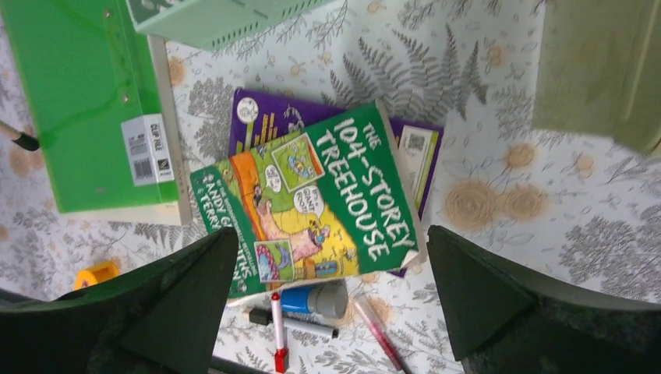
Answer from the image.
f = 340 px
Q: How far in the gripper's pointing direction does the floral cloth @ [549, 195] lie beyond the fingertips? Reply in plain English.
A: Approx. 8.8cm.
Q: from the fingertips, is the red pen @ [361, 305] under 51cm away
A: yes
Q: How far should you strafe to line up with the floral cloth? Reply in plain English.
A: For the floral cloth: 17.4cm right.
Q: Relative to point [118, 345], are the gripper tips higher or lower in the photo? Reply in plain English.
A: In the photo, the gripper tips appear higher than point [118, 345].
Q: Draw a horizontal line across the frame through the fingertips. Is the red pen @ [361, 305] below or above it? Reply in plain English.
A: The red pen @ [361, 305] appears below the fingertips in the frame.
